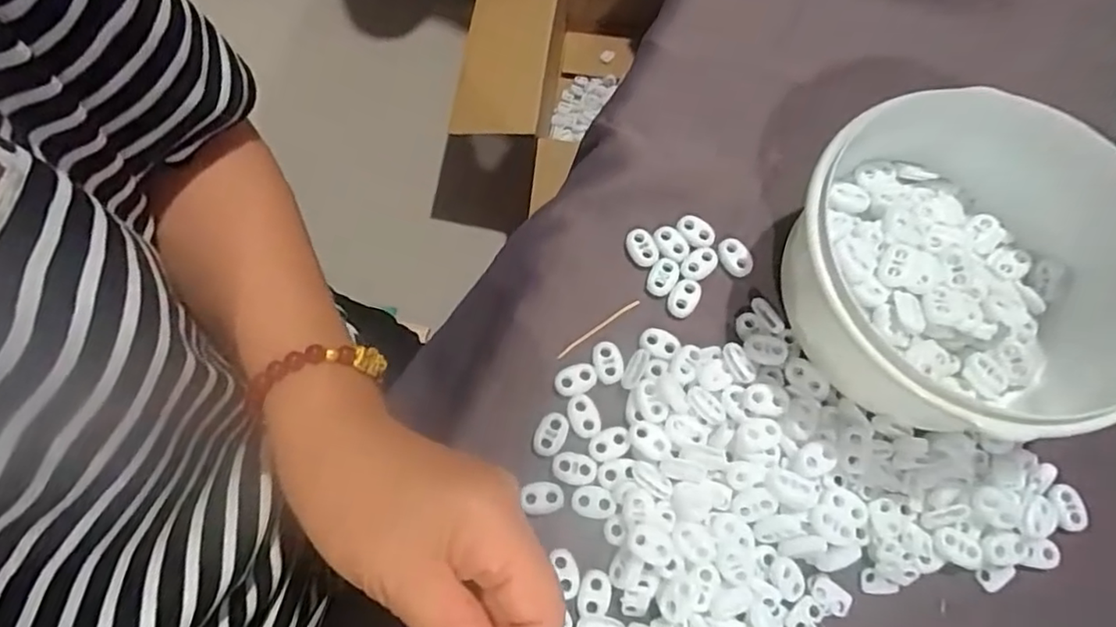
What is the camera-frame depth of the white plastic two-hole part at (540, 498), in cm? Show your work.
Edge pixels: (520, 498), (564, 498)
Real span across the line of sight ≈ 2.2 cm
Span in the image = 564 - 520 = 44 px
Focal length ≈ 620 px
Depth = focal length × real span / span in the image = 620 × 2.2 / 44 = 31.0 cm
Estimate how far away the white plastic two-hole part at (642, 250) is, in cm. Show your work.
Edge pixels: (632, 230), (651, 267)
Real span across the line of sight ≈ 2.3 cm
Span in the image = √((651 - 632)² + (267 - 230)²) = 42 px
Depth = focal length × real span / span in the image = 620 × 2.3 / 42 = 34.0 cm
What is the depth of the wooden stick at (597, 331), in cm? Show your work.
Edge pixels: (556, 358), (639, 299)
Real span across the line of sight ≈ 5.4 cm
Span in the image = √((639 - 556)² + (358 - 299)²) = 102 px
Depth = focal length × real span / span in the image = 620 × 5.4 / 102 = 32.8 cm
